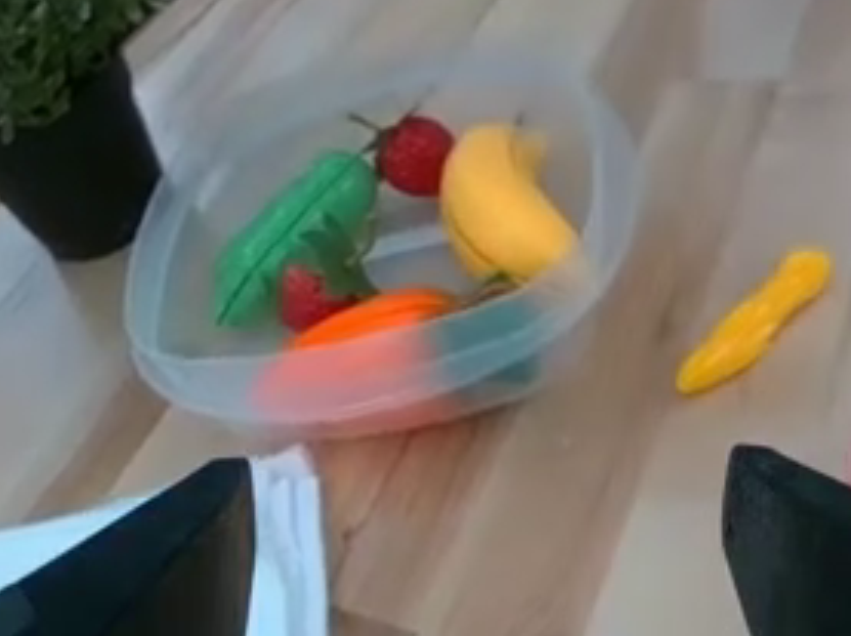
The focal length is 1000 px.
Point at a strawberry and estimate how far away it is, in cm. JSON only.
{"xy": [413, 152], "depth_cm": 39.3}
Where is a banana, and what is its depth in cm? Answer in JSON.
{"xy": [508, 207], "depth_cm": 33.8}
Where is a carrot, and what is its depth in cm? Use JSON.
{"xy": [379, 318], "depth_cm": 30.8}
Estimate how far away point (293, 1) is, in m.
0.602
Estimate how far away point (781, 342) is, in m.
0.311
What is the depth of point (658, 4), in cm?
47.0
